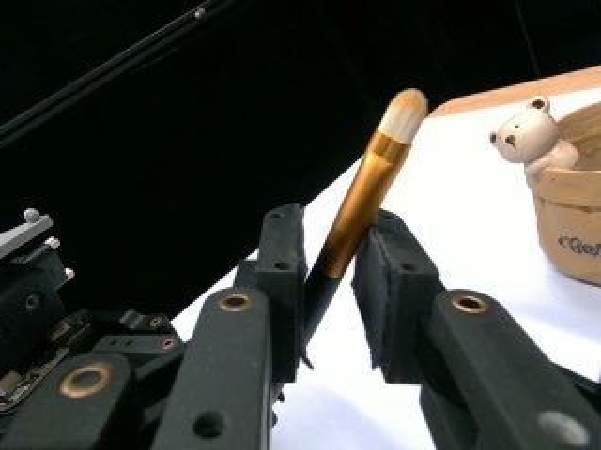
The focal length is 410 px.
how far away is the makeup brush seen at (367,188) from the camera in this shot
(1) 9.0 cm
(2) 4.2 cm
(1)
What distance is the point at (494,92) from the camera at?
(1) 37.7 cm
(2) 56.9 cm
(2)
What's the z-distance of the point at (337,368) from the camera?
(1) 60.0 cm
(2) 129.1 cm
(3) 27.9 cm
(3)
